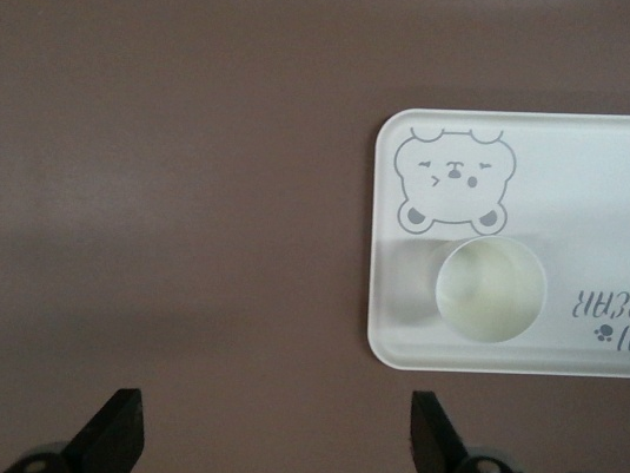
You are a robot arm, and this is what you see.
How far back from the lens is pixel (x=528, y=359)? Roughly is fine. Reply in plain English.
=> Close to 0.40 meters.
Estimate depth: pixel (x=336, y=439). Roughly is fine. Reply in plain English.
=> It's roughly 0.41 meters from the lens.
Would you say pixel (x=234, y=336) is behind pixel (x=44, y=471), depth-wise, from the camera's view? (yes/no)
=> yes
